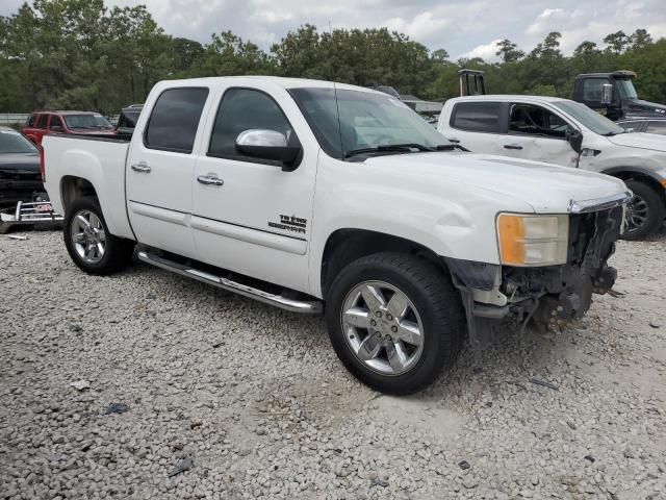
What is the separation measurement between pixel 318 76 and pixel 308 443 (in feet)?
125

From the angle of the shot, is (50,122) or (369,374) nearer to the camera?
(369,374)

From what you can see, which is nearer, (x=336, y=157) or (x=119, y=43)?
(x=336, y=157)

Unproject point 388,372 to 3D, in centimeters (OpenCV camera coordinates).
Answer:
(33, 72, 324)

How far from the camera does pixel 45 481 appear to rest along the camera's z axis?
2.55m

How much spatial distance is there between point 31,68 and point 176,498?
40.4 metres

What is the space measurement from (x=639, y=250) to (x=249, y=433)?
19.3 ft

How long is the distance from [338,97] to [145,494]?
2.81 m

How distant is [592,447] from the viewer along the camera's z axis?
2865 millimetres

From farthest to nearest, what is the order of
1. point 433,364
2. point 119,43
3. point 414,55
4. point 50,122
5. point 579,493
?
point 414,55
point 119,43
point 50,122
point 433,364
point 579,493

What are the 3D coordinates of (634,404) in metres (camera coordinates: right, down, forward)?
(1.78, 0.92, 3.27)

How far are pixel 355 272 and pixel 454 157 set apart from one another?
1076mm

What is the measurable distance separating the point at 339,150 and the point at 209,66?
41.4 metres

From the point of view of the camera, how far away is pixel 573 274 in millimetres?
3145

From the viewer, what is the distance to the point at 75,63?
36.4 meters

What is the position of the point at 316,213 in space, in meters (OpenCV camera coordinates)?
(-0.10, -0.23, 3.43)

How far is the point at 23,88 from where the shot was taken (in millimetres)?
37156

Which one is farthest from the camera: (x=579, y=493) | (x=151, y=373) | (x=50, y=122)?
(x=50, y=122)

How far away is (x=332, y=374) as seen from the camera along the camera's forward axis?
3.61 m

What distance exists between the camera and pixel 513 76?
2505 inches

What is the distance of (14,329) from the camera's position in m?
4.21

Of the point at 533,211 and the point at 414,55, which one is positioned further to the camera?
the point at 414,55

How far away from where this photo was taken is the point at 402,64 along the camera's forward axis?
44875 millimetres
